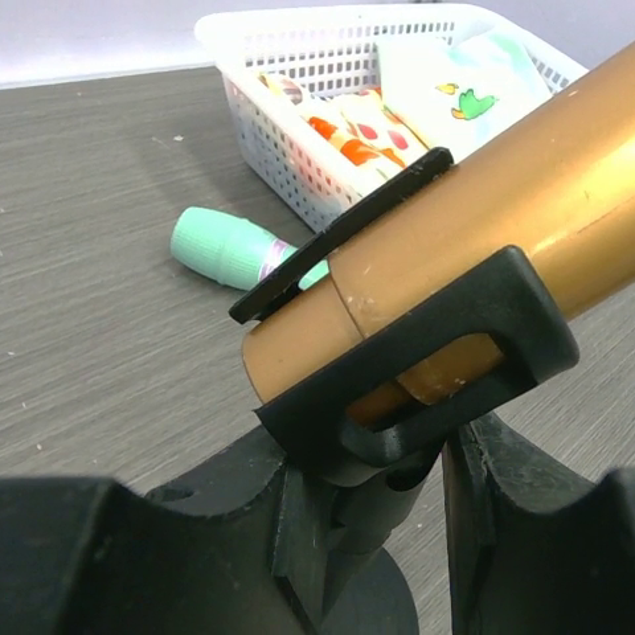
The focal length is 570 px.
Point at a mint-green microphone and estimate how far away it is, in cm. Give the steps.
Position in the image: (226, 248)
Opposite edges: (215, 279), (244, 220)
Size in pixels = √((244 - 215)² + (279 - 220)²) = 66 px
True size ≈ 4.2 cm
Distance = focal length × true size / size in pixels = 570 × 4.2 / 66 = 36.3 cm
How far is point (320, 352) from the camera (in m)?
0.088
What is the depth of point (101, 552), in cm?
3.8
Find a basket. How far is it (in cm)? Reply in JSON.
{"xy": [312, 45], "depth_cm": 47.7}
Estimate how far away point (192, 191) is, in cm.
43.8
